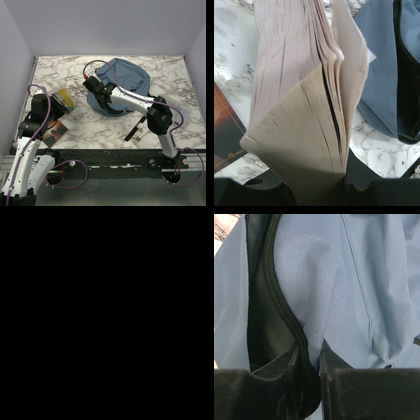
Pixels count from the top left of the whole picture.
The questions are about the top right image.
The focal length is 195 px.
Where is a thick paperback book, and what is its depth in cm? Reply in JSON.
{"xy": [305, 97], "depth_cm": 6.7}
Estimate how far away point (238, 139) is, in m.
0.281
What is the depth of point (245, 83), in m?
0.289
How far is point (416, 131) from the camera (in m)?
0.372
